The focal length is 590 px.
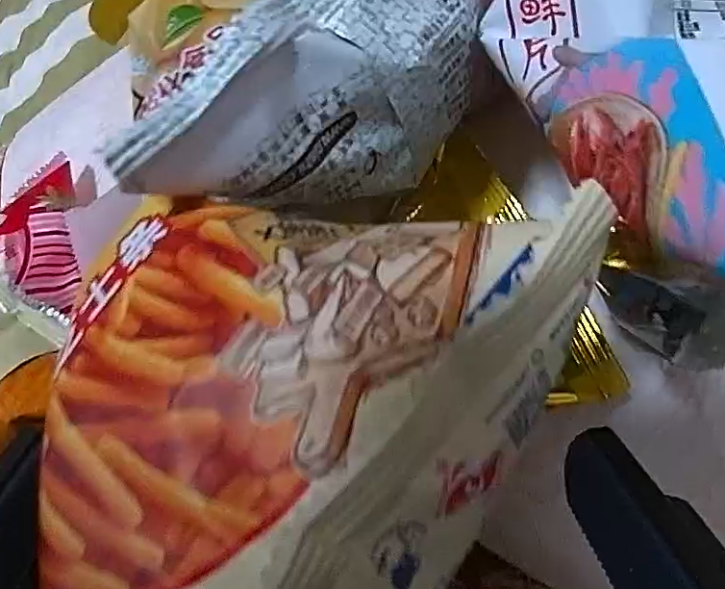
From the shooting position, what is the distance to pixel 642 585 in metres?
0.084

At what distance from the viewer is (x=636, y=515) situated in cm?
8.9

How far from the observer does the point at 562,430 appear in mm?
171

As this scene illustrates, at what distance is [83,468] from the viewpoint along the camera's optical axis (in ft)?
0.259

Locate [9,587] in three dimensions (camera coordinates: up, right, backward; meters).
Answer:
(-0.049, -0.056, -0.075)

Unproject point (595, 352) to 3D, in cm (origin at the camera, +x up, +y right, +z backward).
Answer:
(-1.7, 6.6, -15.8)

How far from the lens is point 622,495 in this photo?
0.094 m

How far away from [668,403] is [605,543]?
7.9 centimetres

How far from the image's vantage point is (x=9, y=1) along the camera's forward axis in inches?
26.82

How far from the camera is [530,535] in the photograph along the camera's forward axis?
0.165m

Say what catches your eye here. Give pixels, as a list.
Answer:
- fries-print bag (254, 438)

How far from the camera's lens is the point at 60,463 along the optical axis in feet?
0.265
